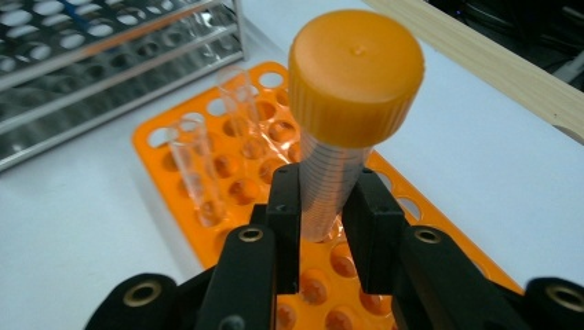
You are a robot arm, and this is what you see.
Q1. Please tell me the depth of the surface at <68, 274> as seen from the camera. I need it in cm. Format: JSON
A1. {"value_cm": 20.1}

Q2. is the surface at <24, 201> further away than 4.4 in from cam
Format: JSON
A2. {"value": true}

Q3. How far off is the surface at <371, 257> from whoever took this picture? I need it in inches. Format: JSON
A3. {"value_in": 3.0}

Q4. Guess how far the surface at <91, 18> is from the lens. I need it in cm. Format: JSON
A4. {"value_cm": 22.7}

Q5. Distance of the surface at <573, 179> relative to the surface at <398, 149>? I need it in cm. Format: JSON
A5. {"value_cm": 13.7}

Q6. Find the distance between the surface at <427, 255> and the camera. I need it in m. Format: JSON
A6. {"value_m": 0.061}

